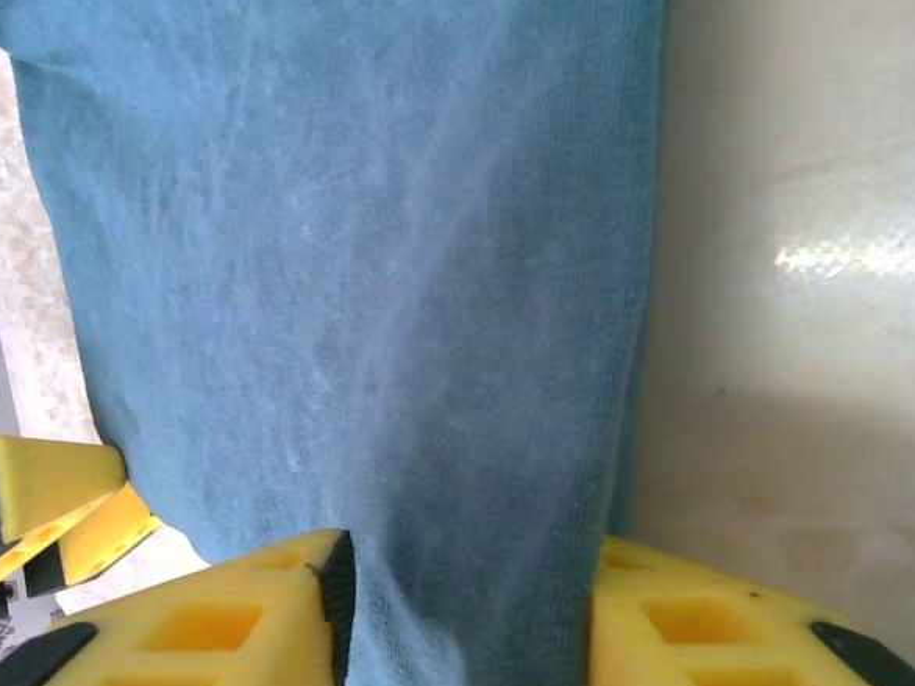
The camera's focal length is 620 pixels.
To line up with the blue cloth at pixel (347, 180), the gripper must shift left.
Measured along the approach axis, the fingertips are short of the blue cloth by 4.2cm.
